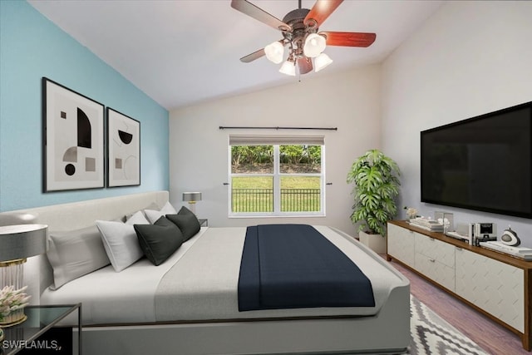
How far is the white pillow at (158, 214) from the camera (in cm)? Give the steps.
Opposite edges: (146, 218), (173, 206)
Actual size ≈ 29.0 cm
Size in pixels = sqrt((173 - 146)^2 + (218 - 206)^2) = 30 px
Focal length ≈ 250 px
Depth = focal length * actual size / size in pixels = 250 * 29.0 / 30 = 241.7 cm
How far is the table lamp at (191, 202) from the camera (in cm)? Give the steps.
Opposite edges: (194, 191), (194, 213)
Actual size ≈ 33.1 cm
Size in pixels = 213 - 191 = 22 px
Depth = focal length * actual size / size in pixels = 250 * 33.1 / 22 = 376.1 cm
